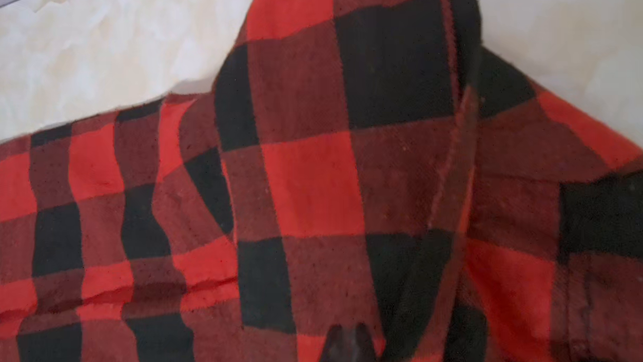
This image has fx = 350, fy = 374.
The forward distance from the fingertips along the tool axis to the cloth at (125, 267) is ninety-three millimetres.
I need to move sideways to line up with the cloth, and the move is one hundred twenty-six millimetres to the left.
